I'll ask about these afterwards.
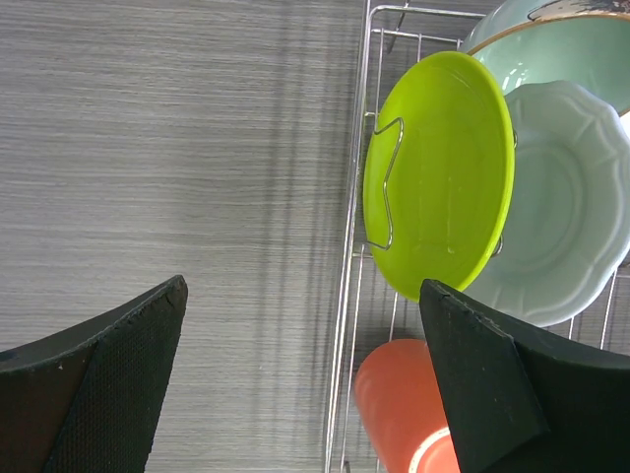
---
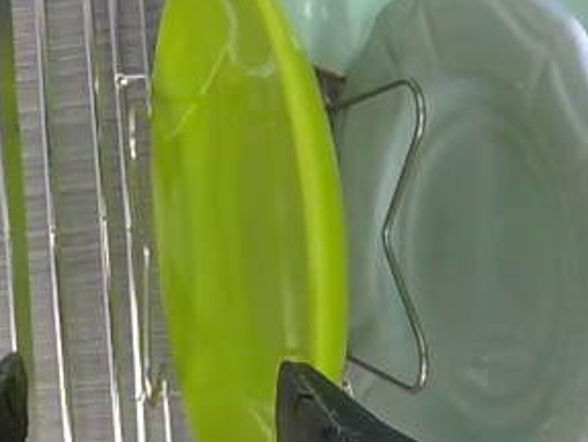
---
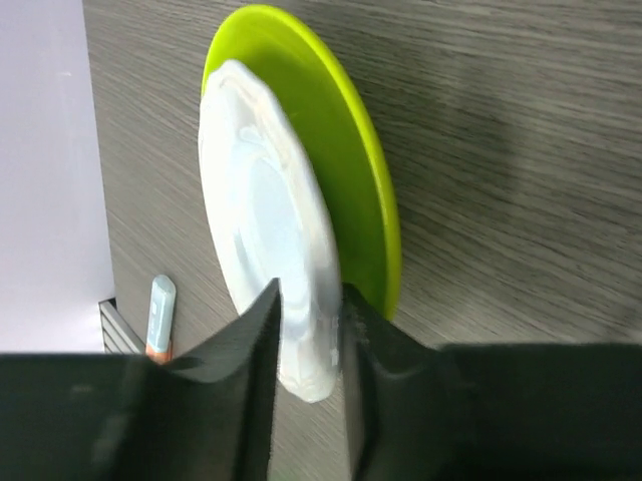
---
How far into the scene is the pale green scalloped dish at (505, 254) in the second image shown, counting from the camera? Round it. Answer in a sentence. The depth is 7 inches.
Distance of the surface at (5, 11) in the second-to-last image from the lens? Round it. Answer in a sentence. It's 11 inches away.
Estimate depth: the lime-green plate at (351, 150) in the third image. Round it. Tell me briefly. 6 inches from the camera.
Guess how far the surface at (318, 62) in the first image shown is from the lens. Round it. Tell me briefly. Depth: 12 inches.
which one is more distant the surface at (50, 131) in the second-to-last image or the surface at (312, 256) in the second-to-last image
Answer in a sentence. I think the surface at (50, 131) in the second-to-last image.
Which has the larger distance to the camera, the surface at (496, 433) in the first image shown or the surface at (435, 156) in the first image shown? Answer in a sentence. The surface at (435, 156) in the first image shown is the more distant one.
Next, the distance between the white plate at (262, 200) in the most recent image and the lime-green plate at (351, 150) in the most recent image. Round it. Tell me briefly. approx 2 inches
